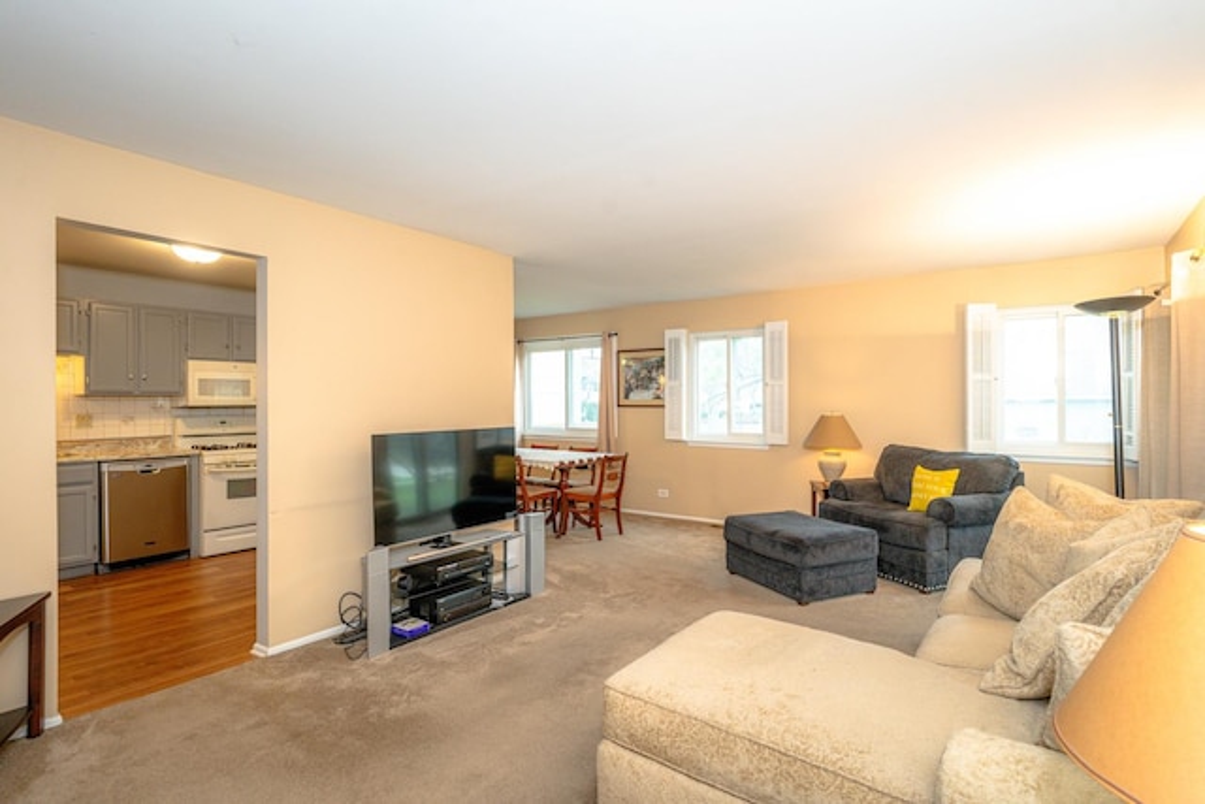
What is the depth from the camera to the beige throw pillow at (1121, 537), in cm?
199.9
